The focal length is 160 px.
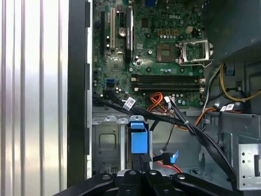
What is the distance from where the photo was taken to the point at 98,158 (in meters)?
0.352

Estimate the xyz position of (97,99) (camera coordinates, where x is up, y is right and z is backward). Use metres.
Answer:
(0.000, -0.060, -0.306)

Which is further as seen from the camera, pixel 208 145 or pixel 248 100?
pixel 248 100

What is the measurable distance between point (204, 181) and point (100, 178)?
0.067 metres

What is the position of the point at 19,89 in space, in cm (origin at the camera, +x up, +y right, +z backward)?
(2.3, -24.3, -35.1)

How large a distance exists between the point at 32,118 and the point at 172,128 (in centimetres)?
31.1

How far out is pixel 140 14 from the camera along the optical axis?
14.09 inches

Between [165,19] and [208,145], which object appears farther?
[165,19]

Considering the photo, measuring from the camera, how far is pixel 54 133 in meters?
0.356

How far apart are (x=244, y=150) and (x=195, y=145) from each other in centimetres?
16.6

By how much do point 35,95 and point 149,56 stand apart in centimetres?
26.4

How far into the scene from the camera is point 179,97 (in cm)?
35.3

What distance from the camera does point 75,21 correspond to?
0.615 ft

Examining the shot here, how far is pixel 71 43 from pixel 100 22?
19.0cm

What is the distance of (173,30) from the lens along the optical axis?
36.0cm

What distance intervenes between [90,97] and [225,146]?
0.833 feet

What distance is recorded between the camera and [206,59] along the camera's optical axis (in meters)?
0.339

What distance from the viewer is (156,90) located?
34.3 cm

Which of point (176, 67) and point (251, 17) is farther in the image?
point (176, 67)

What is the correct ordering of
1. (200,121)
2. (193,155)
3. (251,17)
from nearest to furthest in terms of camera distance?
(251,17) → (200,121) → (193,155)

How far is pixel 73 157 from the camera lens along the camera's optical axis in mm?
183

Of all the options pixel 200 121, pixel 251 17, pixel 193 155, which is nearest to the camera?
pixel 251 17

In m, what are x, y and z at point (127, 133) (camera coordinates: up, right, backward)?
(-0.044, -0.003, -0.211)
